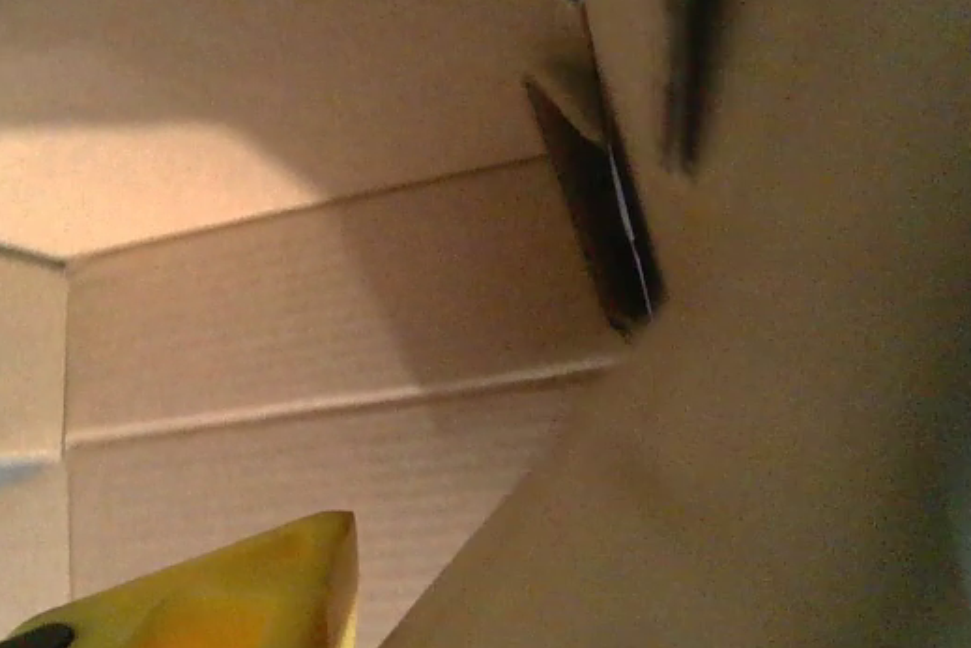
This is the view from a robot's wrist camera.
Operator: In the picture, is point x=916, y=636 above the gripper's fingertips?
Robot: no
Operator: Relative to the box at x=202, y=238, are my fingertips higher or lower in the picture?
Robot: lower
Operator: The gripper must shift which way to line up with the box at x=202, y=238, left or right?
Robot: left
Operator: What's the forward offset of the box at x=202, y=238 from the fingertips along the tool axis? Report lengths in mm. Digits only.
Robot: 107
